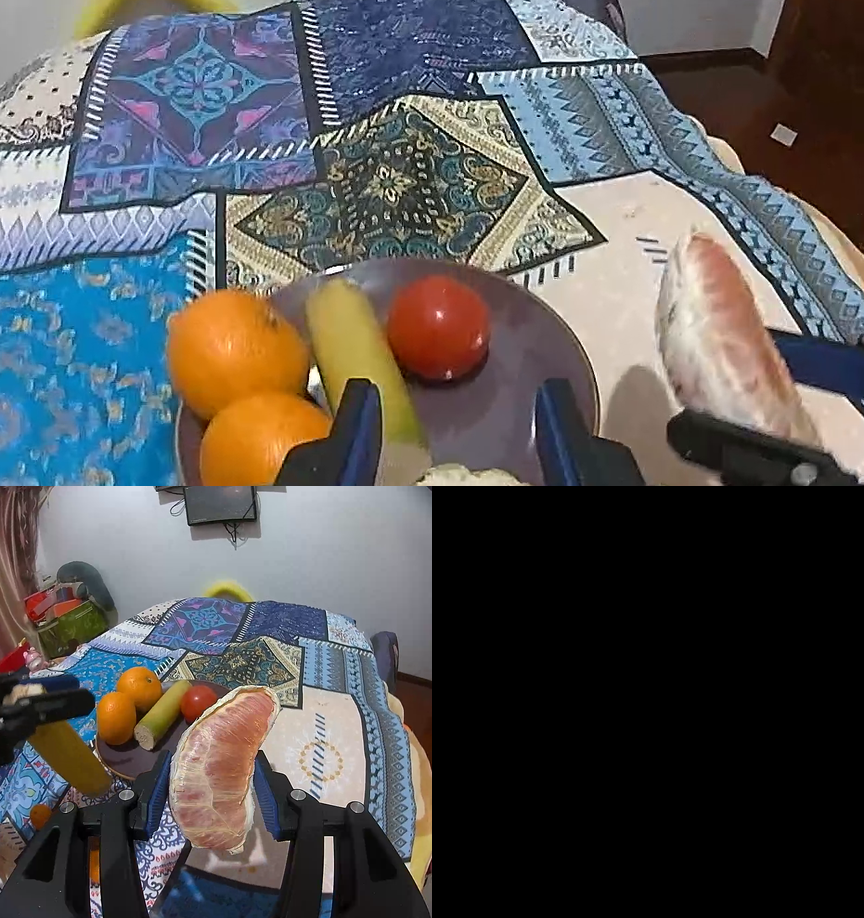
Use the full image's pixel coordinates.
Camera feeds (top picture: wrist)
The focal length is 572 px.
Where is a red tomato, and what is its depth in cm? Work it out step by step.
Location: (437, 325)
Edges: (437, 274), (437, 385)
Size in pixels = 385 − 274 = 111 px
Real size ≈ 5.2 cm
Depth = focal length × real size / size in pixels = 572 × 5.2 / 111 = 26.8 cm
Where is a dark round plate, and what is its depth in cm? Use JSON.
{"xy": [515, 393], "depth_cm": 26.7}
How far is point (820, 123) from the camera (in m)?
1.769
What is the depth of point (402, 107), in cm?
42.2
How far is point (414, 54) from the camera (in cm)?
46.8
